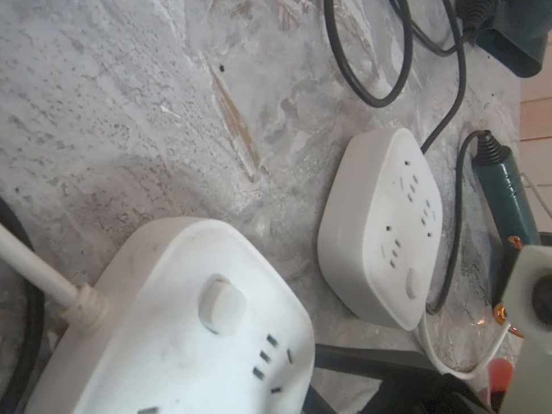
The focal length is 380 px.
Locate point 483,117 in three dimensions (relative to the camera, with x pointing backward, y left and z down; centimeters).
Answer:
(-48.3, -21.9, -9.1)

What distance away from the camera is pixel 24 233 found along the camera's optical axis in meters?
0.099

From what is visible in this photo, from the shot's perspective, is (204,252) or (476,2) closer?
(204,252)

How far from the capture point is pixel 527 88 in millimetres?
678

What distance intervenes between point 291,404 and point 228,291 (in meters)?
0.061

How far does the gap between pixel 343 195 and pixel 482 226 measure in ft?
1.069

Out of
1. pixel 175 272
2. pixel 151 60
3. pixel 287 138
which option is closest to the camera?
pixel 175 272

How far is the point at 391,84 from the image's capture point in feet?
0.988

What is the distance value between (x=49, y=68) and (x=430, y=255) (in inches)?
9.64

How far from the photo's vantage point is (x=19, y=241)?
97 mm

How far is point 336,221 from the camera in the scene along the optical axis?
21.5 centimetres

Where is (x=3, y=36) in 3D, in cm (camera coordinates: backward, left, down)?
(-9.8, 7.9, -4.6)

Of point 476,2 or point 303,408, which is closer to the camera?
point 303,408

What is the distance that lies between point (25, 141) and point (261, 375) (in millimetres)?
109

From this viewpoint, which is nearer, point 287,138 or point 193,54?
point 193,54

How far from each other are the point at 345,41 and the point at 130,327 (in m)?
0.212

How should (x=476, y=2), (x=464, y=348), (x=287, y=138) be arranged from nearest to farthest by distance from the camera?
(x=287, y=138)
(x=476, y=2)
(x=464, y=348)

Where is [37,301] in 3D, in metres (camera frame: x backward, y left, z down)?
(-0.102, 0.072, 0.027)

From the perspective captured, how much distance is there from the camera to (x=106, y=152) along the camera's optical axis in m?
0.123

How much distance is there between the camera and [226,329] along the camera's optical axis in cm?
12.2

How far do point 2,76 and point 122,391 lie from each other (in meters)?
0.090

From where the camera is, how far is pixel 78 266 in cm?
11.4

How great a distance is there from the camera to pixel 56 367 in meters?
0.100
